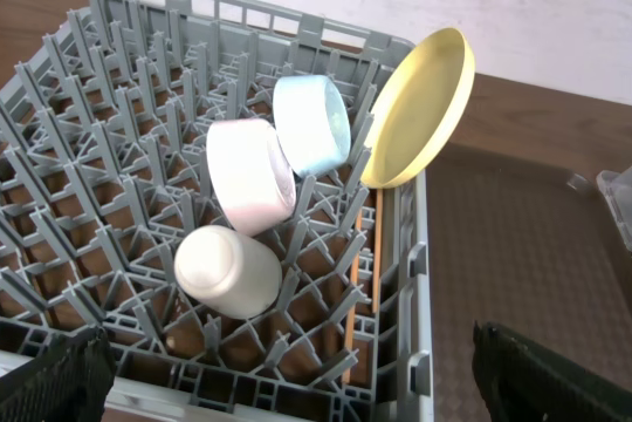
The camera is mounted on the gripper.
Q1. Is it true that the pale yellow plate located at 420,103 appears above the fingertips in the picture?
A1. Yes.

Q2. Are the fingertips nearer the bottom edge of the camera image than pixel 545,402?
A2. No.

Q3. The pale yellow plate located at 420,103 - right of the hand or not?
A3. yes

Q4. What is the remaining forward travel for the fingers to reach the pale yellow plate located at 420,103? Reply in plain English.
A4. In the gripper's forward direction, the gap from the tips to the pale yellow plate located at 420,103 measures 37.2 cm.

